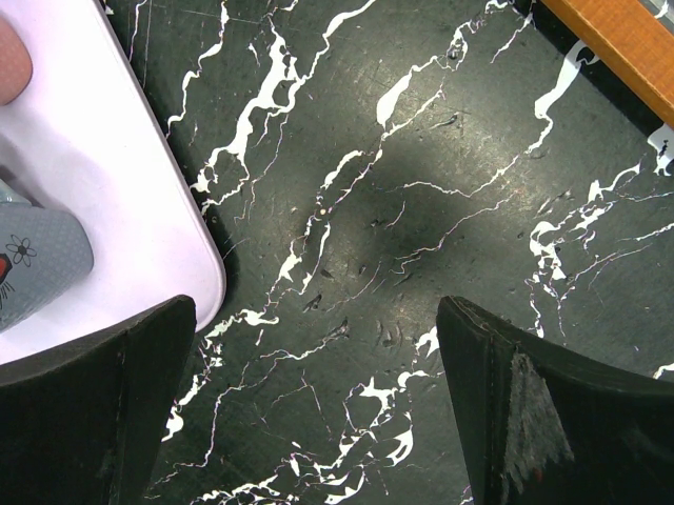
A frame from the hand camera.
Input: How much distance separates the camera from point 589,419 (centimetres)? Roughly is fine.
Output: 6 centimeters
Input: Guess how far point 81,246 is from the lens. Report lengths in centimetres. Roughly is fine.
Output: 23 centimeters
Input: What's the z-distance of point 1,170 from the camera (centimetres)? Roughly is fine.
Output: 24 centimeters
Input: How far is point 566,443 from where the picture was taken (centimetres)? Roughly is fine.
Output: 7 centimeters
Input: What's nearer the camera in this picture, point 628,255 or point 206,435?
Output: Point 628,255
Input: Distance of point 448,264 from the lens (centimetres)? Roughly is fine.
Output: 21 centimeters
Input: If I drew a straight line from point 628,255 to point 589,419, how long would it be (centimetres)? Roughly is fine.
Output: 17 centimeters
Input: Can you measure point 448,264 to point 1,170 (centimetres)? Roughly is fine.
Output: 26 centimeters
